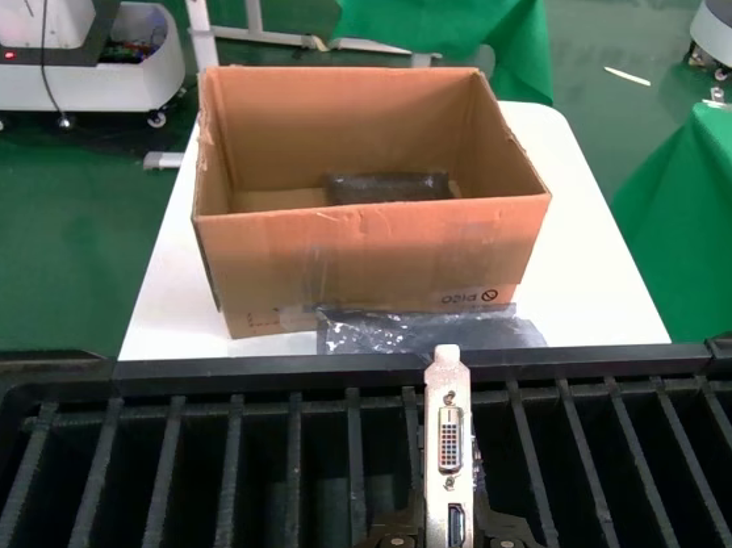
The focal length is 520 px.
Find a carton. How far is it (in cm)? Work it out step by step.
Pixel: (287, 252)
Endpoints: (195, 202), (547, 202)
Span in pixels = 547 - 195 = 352 px
Actual span: about 30.8 cm
Distance from the camera = focal length * actual span / span in pixels = 520 * 30.8 / 352 = 45.5 cm
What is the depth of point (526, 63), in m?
1.408
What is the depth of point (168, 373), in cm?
31.3
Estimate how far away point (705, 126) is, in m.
0.953
